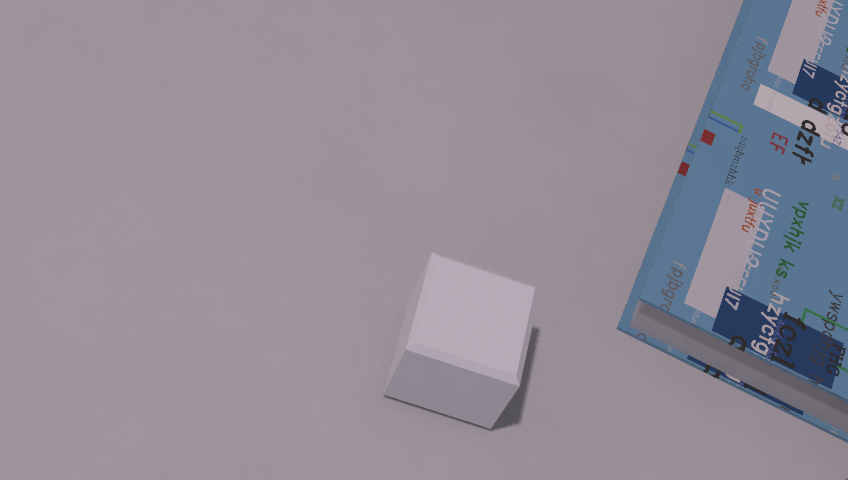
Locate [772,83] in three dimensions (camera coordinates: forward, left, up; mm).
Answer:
(331, -80, 36)

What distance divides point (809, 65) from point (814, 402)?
0.276ft

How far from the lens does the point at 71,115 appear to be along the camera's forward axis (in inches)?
11.76

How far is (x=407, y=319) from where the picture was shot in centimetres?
28.2

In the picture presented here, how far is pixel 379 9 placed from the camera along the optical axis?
0.333 m

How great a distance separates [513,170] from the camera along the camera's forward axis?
0.319 metres

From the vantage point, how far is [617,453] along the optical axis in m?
0.288

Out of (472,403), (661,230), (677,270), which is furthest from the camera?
(661,230)

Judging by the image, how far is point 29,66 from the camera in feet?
0.992

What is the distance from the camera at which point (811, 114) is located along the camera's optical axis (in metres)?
0.329

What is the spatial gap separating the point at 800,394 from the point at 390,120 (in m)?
0.105

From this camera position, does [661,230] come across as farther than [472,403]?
Yes

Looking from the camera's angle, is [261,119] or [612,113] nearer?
[261,119]

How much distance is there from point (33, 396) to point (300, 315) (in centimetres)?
5.4

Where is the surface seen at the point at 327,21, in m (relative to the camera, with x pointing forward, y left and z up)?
(0.328, 0.022, 0.050)

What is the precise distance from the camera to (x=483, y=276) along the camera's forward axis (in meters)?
0.276

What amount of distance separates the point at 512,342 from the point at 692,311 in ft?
0.147
